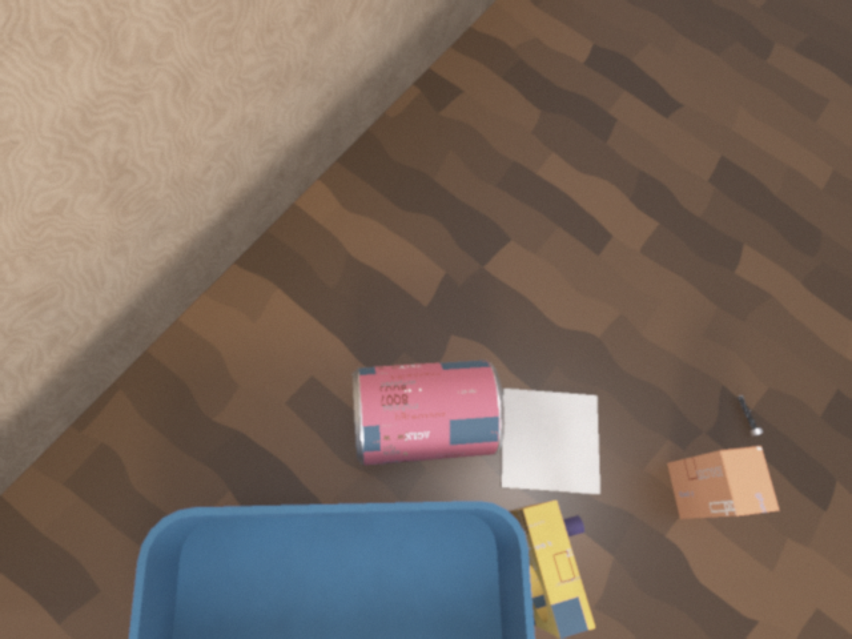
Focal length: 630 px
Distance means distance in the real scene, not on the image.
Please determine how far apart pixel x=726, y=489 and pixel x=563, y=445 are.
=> Around 126 millimetres.
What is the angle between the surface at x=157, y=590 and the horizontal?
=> Around 90°.
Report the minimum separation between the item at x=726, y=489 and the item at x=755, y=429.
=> Around 50 millimetres.
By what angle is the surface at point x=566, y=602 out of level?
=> Around 0°.
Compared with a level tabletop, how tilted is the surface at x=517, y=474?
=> Around 0°.
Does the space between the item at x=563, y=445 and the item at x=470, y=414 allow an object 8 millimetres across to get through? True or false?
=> True.
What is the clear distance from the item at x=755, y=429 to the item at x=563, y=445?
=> Around 128 millimetres.
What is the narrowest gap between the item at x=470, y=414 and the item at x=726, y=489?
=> Around 152 millimetres.
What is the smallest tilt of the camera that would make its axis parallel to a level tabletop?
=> Around 70°.
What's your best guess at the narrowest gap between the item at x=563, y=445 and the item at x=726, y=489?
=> Around 61 millimetres.
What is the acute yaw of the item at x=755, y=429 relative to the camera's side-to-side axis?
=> Around 73°.
